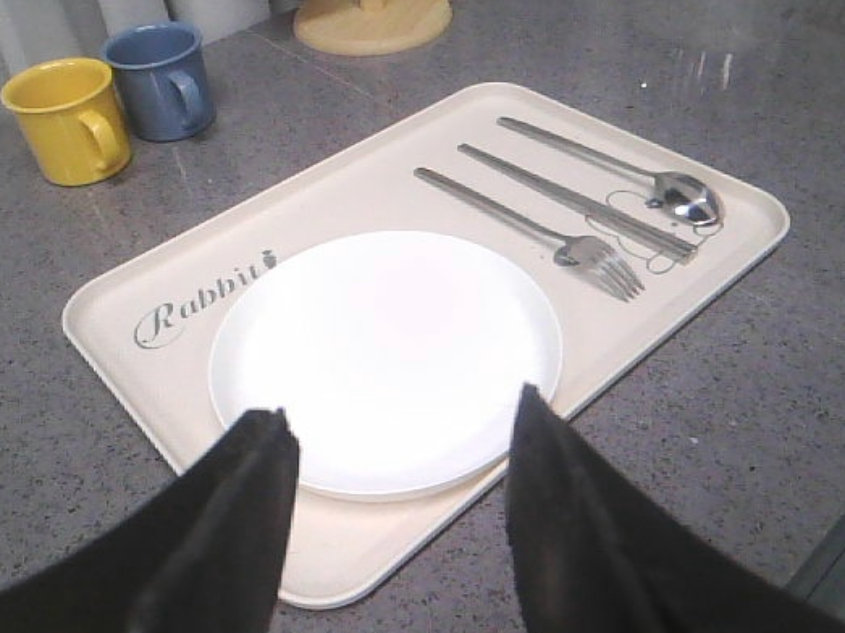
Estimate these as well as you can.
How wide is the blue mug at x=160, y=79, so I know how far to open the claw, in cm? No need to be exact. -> 6 cm
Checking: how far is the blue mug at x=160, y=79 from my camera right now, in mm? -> 579 mm
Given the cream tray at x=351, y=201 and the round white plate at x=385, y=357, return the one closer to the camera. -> The round white plate
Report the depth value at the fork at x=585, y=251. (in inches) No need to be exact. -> 19 in
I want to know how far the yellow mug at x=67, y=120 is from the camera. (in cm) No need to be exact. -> 54 cm
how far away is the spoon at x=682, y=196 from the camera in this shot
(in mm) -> 508 mm
